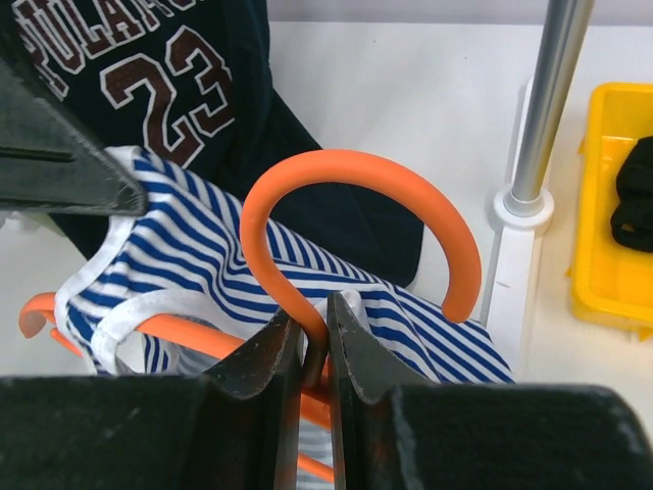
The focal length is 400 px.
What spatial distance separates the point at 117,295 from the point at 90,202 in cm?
4.6

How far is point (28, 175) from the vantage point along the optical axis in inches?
6.62

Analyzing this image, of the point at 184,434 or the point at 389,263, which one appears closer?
the point at 184,434

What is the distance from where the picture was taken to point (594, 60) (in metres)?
0.494

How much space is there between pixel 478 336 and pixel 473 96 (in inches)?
13.27

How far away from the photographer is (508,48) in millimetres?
536

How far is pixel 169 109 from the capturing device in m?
0.398

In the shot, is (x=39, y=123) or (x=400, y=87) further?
(x=400, y=87)

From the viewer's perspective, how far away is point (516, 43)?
21.16 inches

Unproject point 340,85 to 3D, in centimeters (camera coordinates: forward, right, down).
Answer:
(57.0, 2.0, -23.3)

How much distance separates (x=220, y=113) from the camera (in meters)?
0.443

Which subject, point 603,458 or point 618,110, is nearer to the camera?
point 603,458

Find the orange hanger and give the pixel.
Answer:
[355,168]

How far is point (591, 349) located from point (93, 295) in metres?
0.373

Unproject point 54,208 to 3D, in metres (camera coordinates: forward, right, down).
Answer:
(0.173, -0.119, -0.017)

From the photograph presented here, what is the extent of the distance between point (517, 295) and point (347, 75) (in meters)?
0.394

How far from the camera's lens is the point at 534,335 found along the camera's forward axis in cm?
35.3

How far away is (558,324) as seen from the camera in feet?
1.161
